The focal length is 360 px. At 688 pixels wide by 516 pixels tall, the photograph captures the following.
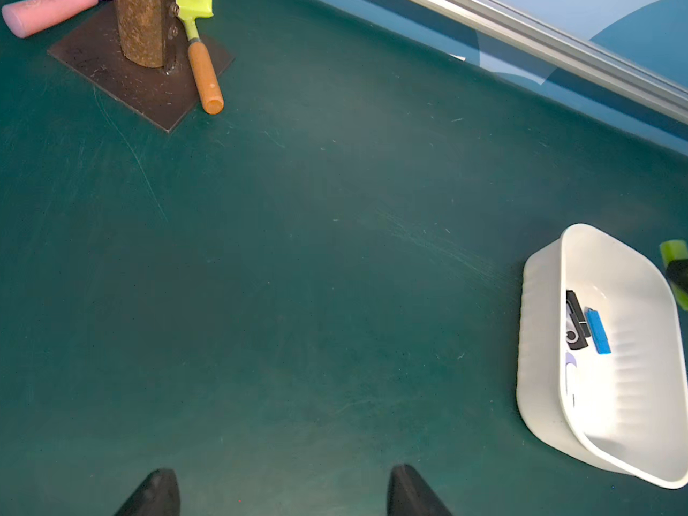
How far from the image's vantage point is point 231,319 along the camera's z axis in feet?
1.025

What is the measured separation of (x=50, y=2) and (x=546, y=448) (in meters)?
0.655

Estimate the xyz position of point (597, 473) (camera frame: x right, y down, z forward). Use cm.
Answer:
(25.9, 21.1, 42.4)

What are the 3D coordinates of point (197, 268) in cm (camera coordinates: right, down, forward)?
(-13.6, 0.9, 31.3)

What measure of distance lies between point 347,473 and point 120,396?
7.79 inches

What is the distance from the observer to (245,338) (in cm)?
31.3

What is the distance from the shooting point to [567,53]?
586mm

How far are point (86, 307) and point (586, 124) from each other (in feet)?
2.450

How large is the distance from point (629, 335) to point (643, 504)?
172 millimetres

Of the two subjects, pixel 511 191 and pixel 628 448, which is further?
pixel 511 191

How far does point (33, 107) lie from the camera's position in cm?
29.5

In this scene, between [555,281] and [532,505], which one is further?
[555,281]

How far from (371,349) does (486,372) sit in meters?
0.133

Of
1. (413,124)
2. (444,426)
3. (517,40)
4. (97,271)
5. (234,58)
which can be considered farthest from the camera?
(517,40)

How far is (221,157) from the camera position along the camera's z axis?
359mm

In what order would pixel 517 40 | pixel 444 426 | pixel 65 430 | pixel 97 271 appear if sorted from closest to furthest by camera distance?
pixel 65 430
pixel 97 271
pixel 444 426
pixel 517 40

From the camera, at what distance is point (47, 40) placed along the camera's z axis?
32.0 centimetres

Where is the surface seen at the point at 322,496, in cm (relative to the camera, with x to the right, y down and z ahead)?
(-2.0, 18.5, 29.9)

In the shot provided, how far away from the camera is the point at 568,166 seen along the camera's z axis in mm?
591

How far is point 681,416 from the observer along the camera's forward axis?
17.03 inches

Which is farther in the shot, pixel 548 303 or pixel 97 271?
pixel 548 303

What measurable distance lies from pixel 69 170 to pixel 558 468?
0.552 m

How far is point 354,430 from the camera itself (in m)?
0.329
